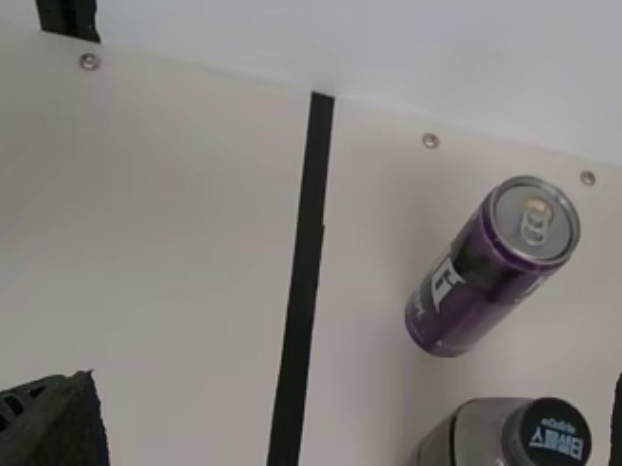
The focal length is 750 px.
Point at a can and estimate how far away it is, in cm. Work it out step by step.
Position in the image: (522, 231)
Edge pixels: (458, 233), (519, 301)
Span in the image = sqrt((519 - 458)**2 + (301 - 233)**2) = 91 px
True span ~ 5.3 cm
Distance from the camera = focal length * true span / span in the image = 750 * 5.3 / 91 = 43.7 cm
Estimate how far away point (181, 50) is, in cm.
54.1
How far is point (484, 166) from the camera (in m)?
0.602
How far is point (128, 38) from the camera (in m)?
0.532
